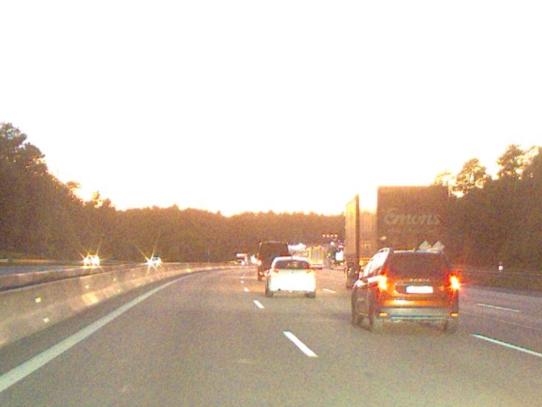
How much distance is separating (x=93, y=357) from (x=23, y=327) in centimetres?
392

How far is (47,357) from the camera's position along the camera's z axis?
20.0m

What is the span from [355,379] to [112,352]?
18.8 feet

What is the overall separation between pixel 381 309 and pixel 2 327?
25.2ft

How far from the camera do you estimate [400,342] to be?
24731 mm

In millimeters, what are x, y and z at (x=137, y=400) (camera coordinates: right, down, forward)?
(-1424, 2008, 13869)

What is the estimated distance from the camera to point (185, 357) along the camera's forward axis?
20.1 meters

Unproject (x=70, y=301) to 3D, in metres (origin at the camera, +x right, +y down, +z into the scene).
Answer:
(-4.97, 2.31, 32.29)

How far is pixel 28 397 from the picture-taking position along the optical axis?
14027 millimetres

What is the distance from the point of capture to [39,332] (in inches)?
991

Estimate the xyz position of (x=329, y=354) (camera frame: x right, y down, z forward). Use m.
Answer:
(0.94, 2.33, 21.12)

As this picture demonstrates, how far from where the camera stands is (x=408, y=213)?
1827 inches

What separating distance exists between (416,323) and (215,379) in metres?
8.85

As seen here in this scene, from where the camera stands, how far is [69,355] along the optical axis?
2007 centimetres

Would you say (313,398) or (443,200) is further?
(443,200)

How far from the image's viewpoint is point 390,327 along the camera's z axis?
24.9m

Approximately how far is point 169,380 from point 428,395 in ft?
11.1

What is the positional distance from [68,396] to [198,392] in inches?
61.5

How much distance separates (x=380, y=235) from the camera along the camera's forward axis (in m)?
46.3
